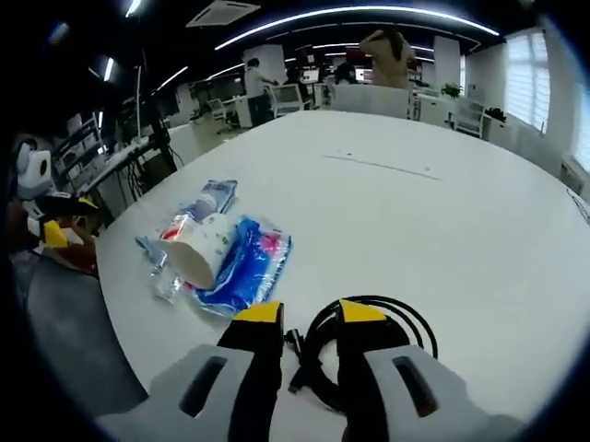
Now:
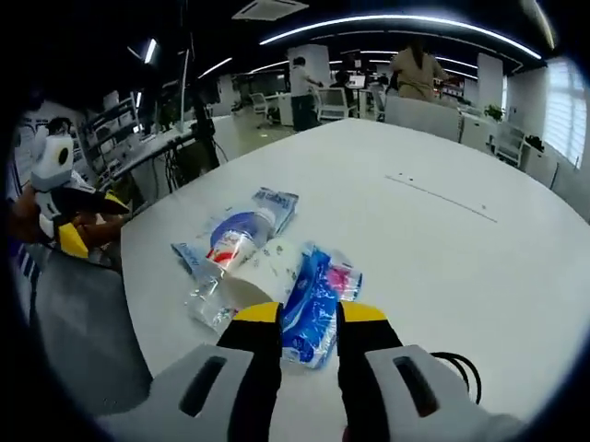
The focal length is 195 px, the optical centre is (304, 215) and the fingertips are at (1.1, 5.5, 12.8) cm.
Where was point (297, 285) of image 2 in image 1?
[232, 252]
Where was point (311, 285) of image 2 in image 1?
[240, 249]
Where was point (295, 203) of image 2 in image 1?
[235, 187]
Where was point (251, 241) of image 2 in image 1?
[192, 219]
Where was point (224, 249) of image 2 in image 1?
[171, 228]
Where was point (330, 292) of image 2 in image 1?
[262, 254]
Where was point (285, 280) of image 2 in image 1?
[215, 243]
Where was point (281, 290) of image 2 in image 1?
[211, 249]
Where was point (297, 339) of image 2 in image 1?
[234, 298]
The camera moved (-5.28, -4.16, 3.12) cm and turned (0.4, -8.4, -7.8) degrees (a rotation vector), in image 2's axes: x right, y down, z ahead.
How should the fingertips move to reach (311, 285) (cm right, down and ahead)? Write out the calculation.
Match in image 1: (240, 249)
Lens distortion: small
Without the rotation = (240, 249) rotated by (-0.4, 8.4, 7.8) degrees = (266, 242)
Shift in x = 266 - 311 = -45 px
Pixels from centre = 266 - 304 = -38 px
Depth = (focal length * move right - pixels from centre * move ahead) / shift = (195 * (-5.28) - (-38) * 3.12) / (-45) = (-1029.6 - (-118.56)) / (-45) = -911.04 / (-45) = 20.2 cm
Right of the camera ≈ 0.8 cm
Down from the camera ≈ 7.6 cm
From the fingertips = (right, down, depth) - fingertips = (0.8, 7.6, 20.2) - (1.1, 5.5, 12.8) = (-0.3, 2.1, 7.4) cm
Between the fingers? no
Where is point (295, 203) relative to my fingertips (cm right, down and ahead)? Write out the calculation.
Match in image 1: (235, 187)
Lens distortion: too large to triangulate
Depth by eye ≈ 32.6 cm
Right of the camera ≈ -1.4 cm
Down from the camera ≈ -2.2 cm
From the fingertips = (right, down, depth) - fingertips = (-1.4, -2.2, 32.6) - (1.1, 5.5, 12.8) = (-2.5, -7.7, 19.8) cm
Between the fingers? no
